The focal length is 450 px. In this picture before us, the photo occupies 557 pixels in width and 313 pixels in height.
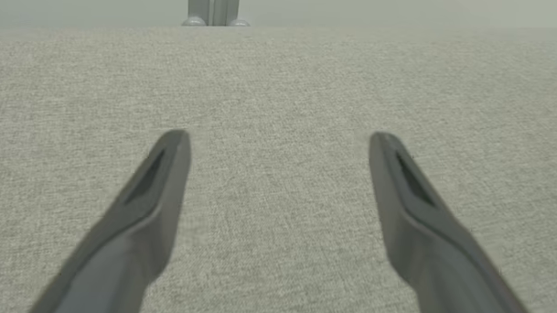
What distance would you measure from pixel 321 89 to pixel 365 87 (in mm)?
34

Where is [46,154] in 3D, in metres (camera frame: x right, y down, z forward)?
(-0.115, -0.001, 0.217)

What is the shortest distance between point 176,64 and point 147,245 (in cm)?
24.5

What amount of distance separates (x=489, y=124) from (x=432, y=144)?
2.25 inches

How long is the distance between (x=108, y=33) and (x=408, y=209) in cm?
32.6

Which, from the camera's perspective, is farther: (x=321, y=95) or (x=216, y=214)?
(x=321, y=95)

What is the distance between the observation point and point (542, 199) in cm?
24.8

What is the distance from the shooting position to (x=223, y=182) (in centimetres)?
22.0

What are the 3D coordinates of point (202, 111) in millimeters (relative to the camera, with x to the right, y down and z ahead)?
(-45, -27, 262)

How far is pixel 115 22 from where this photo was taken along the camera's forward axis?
0.636 m

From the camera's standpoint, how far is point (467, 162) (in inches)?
10.31

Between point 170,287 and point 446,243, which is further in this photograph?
point 170,287

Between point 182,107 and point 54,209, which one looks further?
point 182,107

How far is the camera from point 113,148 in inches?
8.90

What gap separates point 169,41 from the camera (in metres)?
0.342

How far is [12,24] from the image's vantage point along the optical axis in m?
0.593

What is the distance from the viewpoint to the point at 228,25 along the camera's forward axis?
2.258 feet

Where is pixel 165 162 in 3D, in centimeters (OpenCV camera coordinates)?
(-2.3, 0.1, 9.2)

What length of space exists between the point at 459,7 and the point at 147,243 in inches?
33.67

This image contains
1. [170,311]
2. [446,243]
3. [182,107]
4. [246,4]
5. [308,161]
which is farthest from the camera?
[246,4]

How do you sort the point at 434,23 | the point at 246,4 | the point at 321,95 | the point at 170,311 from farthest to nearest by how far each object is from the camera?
the point at 434,23, the point at 246,4, the point at 321,95, the point at 170,311

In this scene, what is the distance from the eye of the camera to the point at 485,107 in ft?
1.033

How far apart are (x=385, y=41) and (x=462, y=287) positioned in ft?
1.176
